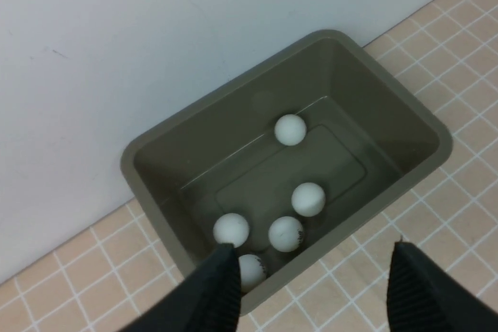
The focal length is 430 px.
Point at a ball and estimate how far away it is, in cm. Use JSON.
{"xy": [290, 127], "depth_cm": 53.6}
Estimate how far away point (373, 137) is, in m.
0.56
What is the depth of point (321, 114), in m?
0.59
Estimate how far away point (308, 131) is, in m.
0.57
